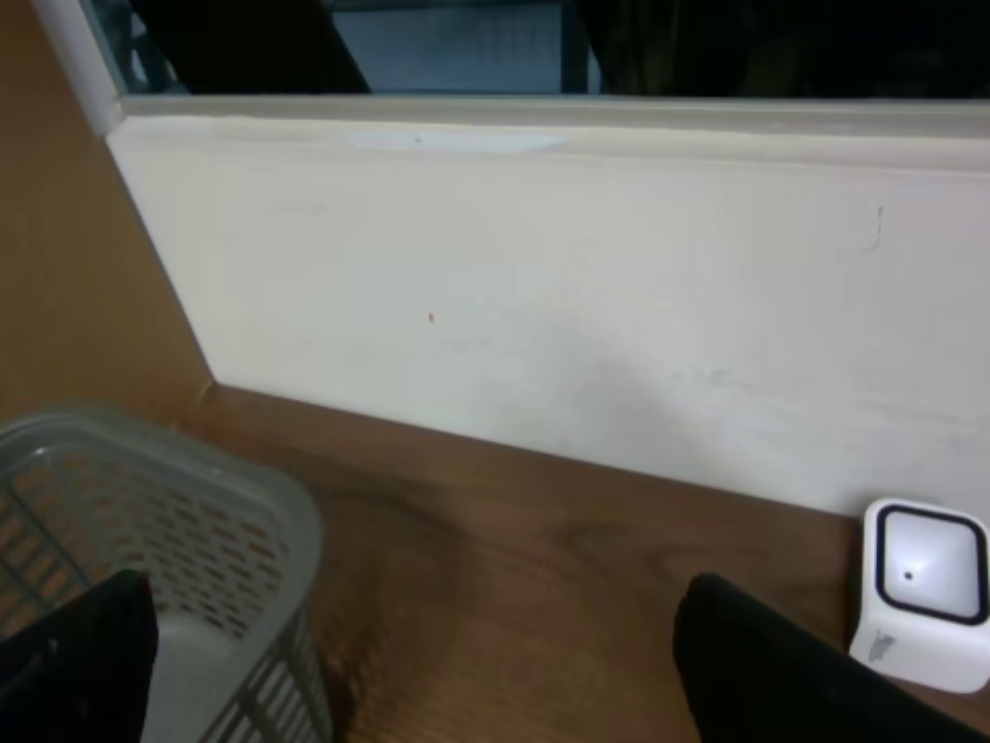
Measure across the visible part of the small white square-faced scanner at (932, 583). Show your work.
Real span ≈ 13.8 cm
Opposite edges: (922, 684), (940, 508)
Span in pixels = √((940 - 922)² + (684 - 508)²) = 177 px
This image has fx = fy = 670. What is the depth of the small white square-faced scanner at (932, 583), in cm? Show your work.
Distance = focal length · real span / span in pixels = 670 · 13.8 / 177 = 52.2 cm
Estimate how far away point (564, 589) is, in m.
0.635
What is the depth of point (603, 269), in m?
0.577
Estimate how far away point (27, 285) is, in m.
0.659
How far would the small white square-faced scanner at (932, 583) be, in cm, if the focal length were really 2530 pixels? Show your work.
Distance = focal length · real span / span in pixels = 2530 · 13.8 / 177 = 197.3 cm
